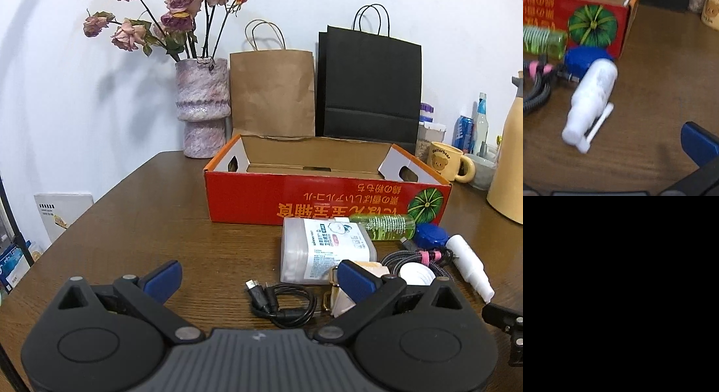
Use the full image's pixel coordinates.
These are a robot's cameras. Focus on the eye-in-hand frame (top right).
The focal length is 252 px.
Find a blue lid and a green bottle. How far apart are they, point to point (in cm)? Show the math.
Blue lid: at (583, 58), depth ≈ 26.8 cm
Green bottle: at (532, 38), depth ≈ 28.1 cm
Gap across the image ≈ 6.4 cm
Depth gap = 28.1 − 26.8 = 1.3 cm
Total distance = √(gap across the image² + depth gap²) = √(6.4² + 1.3²) = 6.5 cm
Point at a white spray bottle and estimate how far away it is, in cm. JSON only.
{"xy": [592, 94], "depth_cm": 20.1}
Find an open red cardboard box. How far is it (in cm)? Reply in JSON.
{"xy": [532, 9], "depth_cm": 29.6}
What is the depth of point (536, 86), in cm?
21.7
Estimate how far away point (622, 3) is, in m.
0.497
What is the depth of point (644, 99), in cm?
24.8
